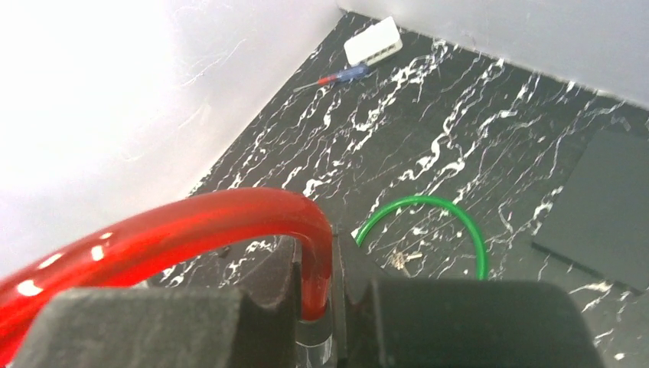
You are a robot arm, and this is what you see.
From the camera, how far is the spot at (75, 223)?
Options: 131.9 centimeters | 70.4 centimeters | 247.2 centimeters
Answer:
70.4 centimeters
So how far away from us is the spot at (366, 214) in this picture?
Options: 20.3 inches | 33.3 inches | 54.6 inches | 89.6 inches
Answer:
20.3 inches
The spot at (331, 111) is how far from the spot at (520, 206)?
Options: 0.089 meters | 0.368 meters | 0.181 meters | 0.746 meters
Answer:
0.368 meters
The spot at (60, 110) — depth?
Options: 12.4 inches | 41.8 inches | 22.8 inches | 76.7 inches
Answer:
22.8 inches
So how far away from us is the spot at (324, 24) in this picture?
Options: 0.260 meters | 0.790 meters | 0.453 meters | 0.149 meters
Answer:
0.790 meters
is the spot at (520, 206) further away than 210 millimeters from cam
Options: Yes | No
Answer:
Yes
